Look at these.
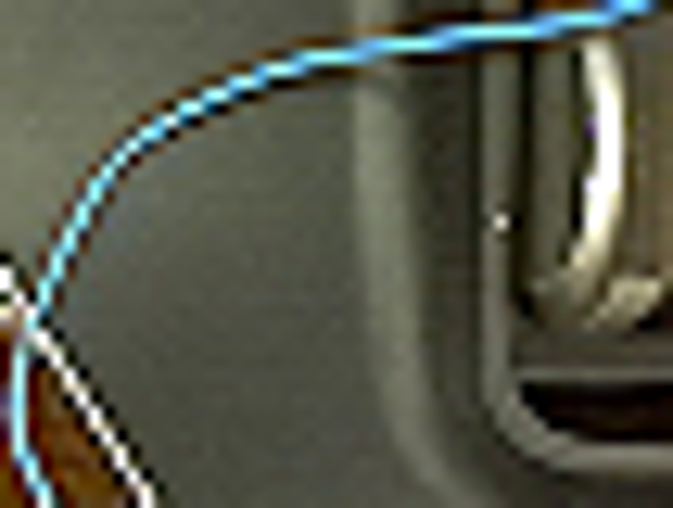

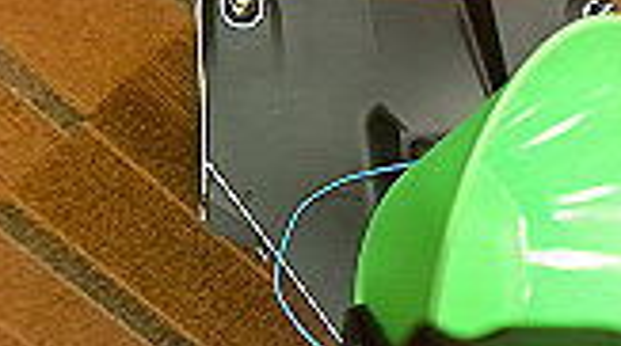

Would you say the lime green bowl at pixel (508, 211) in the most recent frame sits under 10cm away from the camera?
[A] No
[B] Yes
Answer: [A] No
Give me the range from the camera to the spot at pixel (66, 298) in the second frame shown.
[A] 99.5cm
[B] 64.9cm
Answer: [B] 64.9cm
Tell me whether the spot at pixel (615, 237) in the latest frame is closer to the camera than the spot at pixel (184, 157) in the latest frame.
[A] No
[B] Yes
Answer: [B] Yes
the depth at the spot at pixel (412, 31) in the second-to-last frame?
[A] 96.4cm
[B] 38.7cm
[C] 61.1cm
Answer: [B] 38.7cm
